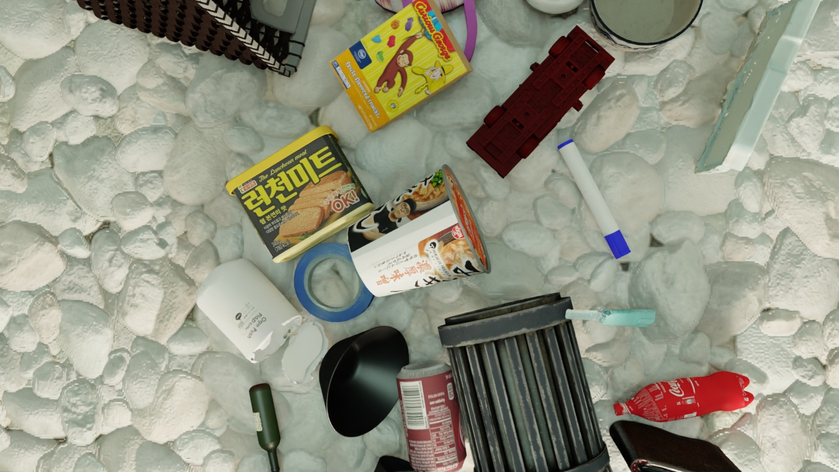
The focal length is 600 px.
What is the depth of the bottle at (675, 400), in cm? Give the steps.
Opposite edges: (613, 407), (749, 384)
True size parallel to the image plane: about 14.8 cm
Size in the image = sqrt((749 - 613)^2 + (407 - 384)^2) = 138 px
Depth = focal length * true size / size in the image = 600 * 14.8 / 138 = 64.3 cm
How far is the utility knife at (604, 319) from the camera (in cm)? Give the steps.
Opposite edges: (565, 318), (655, 318)
True size parallel to the image plane: about 9.2 cm
Size in the image = 655 - 565 = 90 px
Depth = focal length * true size / size in the image = 600 * 9.2 / 90 = 61.3 cm
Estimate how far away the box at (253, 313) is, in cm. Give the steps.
Opposite edges: (204, 280), (311, 379)
True size parallel to the image plane: about 16.2 cm
Size in the image = sqrt((311 - 204)^2 + (379 - 280)^2) = 146 px
Depth = focal length * true size / size in the image = 600 * 16.2 / 146 = 66.6 cm
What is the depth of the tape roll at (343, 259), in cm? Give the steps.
Opposite edges: (312, 247), (349, 320)
True size parallel to the image plane: about 9.4 cm
Size in the image = sqrt((349 - 312)^2 + (320 - 247)^2) = 82 px
Depth = focal length * true size / size in the image = 600 * 9.4 / 82 = 68.8 cm
